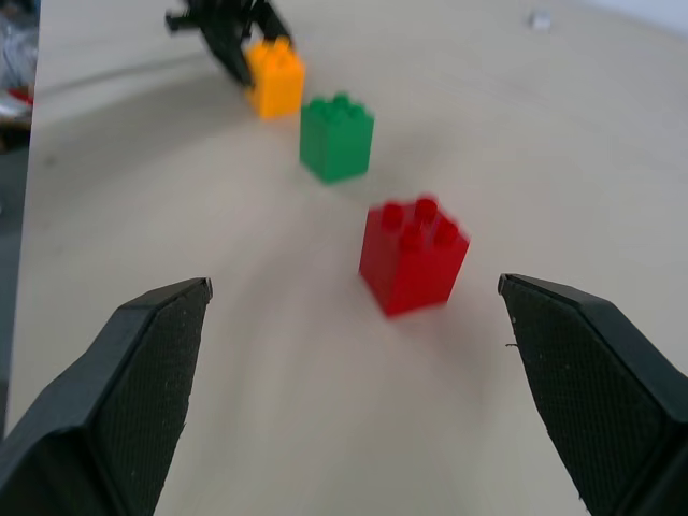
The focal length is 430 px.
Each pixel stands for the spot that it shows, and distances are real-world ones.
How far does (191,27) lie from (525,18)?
1.593 ft

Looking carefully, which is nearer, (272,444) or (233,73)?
(272,444)

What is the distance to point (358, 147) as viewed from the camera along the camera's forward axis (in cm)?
25.1

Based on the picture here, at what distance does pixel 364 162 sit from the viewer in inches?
10.31

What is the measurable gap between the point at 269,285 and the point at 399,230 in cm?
6.7

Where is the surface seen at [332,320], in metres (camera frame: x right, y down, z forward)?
(-0.002, 0.028, 0.186)

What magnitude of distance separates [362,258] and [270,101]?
0.16 metres

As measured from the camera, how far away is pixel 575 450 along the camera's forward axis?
7.2cm

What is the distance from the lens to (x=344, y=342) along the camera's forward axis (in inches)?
7.02

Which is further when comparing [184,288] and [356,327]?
[356,327]

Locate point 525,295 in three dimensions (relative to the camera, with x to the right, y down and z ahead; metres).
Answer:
(0.041, 0.008, 0.091)

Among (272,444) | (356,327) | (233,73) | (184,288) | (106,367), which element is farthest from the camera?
(233,73)

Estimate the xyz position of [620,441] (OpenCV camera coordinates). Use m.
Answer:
(0.042, 0.028, 0.063)

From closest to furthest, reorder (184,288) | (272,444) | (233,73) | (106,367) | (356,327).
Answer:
1. (106,367)
2. (184,288)
3. (272,444)
4. (356,327)
5. (233,73)

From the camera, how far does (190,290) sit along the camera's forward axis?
0.299 ft

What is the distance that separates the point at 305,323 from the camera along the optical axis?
0.604 feet

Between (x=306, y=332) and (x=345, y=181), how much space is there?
117 millimetres

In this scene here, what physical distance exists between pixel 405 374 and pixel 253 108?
0.778 feet

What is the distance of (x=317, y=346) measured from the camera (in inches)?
6.91

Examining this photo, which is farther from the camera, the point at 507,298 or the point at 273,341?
the point at 273,341

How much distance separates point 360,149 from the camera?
0.832 ft

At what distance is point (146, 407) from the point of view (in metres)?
0.07
